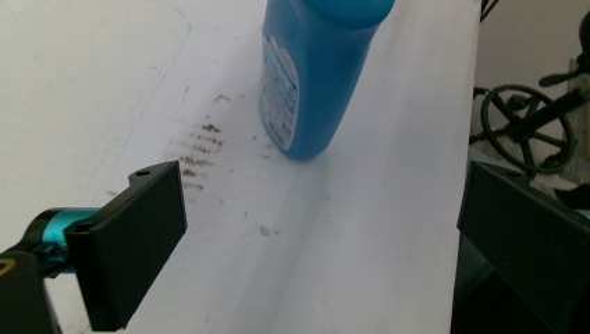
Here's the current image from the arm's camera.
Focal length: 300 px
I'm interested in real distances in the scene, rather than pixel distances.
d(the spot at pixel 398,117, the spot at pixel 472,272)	0.227 m.
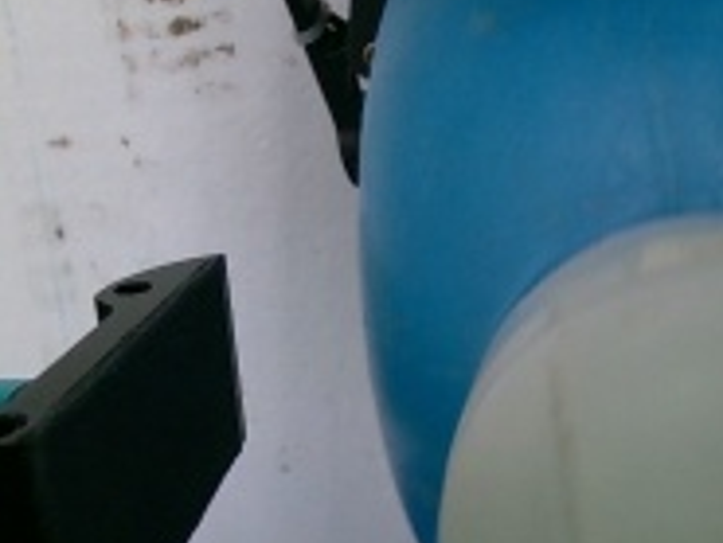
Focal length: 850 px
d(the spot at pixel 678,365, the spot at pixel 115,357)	0.054 m.
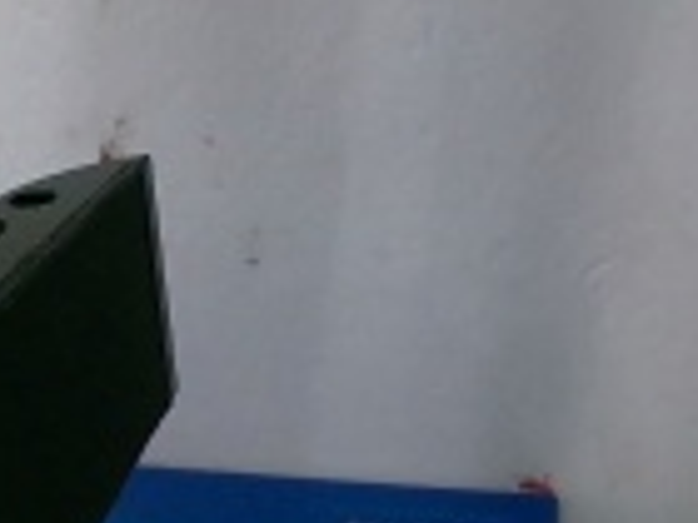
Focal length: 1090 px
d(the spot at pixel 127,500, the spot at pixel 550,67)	0.145 m.
